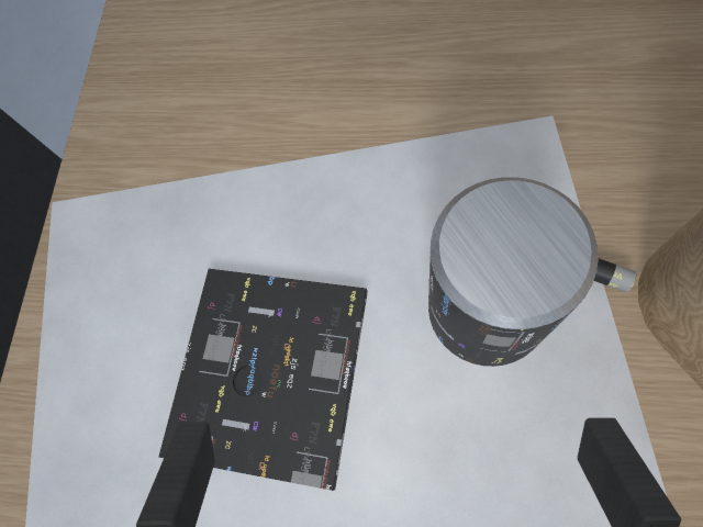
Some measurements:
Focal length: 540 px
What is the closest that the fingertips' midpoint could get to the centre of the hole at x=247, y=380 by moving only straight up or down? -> 109 millimeters
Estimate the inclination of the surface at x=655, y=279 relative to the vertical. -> 0 deg
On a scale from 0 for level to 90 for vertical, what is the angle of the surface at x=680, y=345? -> 90 deg
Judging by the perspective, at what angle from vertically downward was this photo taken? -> 21 deg
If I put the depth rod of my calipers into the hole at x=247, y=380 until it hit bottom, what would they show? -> 3 millimeters
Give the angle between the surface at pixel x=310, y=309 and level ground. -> 0 deg
